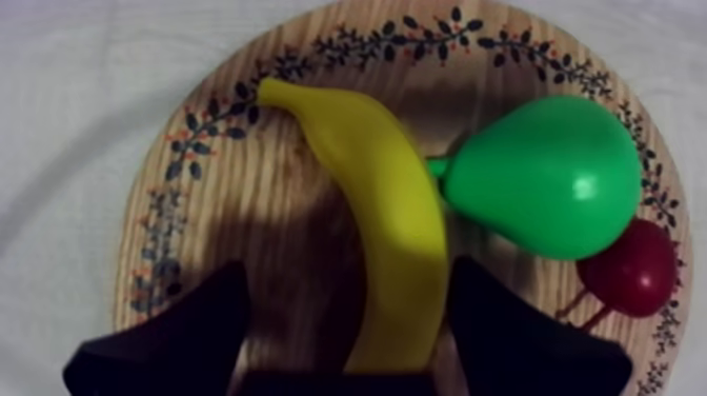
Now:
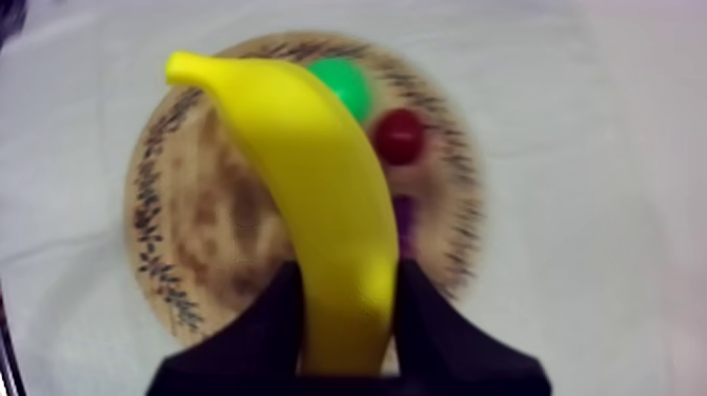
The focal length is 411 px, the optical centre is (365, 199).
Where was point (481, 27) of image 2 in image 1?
out of view
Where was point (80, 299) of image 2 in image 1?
[40, 366]
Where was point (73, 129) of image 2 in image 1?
[50, 74]
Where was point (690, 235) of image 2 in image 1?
out of view
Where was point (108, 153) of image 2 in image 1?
[101, 141]
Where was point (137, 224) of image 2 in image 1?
[136, 300]
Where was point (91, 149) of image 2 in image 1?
[72, 122]
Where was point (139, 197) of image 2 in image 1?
[144, 252]
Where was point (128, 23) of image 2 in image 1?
out of view
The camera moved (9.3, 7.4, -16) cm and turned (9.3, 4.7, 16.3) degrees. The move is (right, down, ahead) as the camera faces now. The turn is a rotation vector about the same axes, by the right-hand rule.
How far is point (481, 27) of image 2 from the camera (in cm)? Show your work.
Match in image 1: out of view, so can't triangulate
Depth ≈ 37.0 cm
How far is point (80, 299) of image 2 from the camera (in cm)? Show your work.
Match in image 1: (40, 366)
Lens distortion: too large to triangulate
Depth ≈ 28.1 cm
